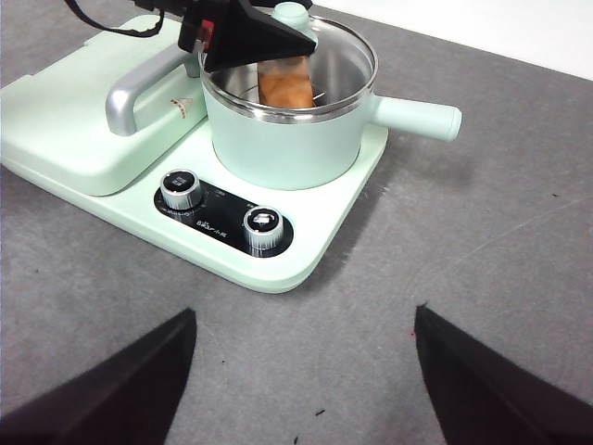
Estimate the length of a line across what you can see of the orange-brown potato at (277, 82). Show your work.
Physical size ~ 4.7 cm
Opposite edges: (258, 82), (310, 82)
Size in pixels = 310 - 258 = 52 px
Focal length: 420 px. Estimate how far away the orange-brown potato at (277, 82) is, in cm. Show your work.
Distance = focal length * physical size / size in pixels = 420 * 4.7 / 52 = 38.0 cm
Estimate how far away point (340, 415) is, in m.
0.32
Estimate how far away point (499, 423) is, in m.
0.08
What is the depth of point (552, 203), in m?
0.48
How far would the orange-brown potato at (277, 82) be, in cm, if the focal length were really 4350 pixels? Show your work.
Distance = focal length * physical size / size in pixels = 4350 * 4.7 / 52 = 393.2 cm
